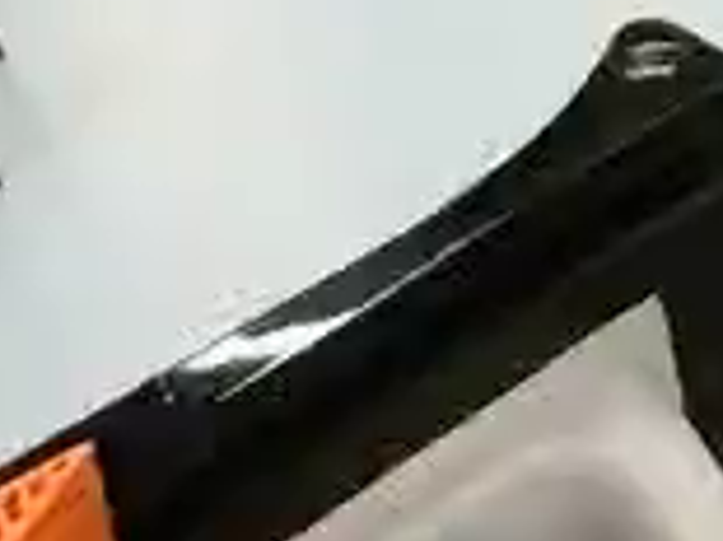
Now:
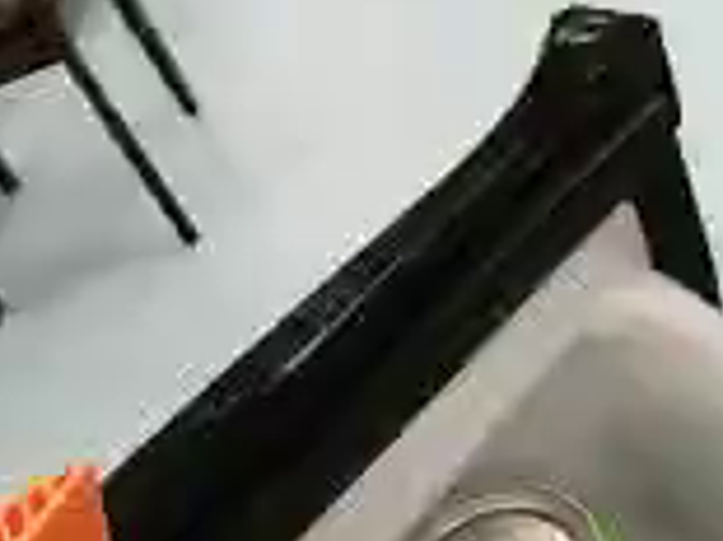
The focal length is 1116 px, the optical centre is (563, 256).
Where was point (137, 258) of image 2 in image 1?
out of view
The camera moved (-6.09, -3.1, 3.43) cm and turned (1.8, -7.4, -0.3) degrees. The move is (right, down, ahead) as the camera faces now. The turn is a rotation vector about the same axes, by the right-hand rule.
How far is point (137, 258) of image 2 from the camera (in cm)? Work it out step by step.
Match in image 1: out of view, so can't triangulate
Estimated depth ≈ 182.0 cm
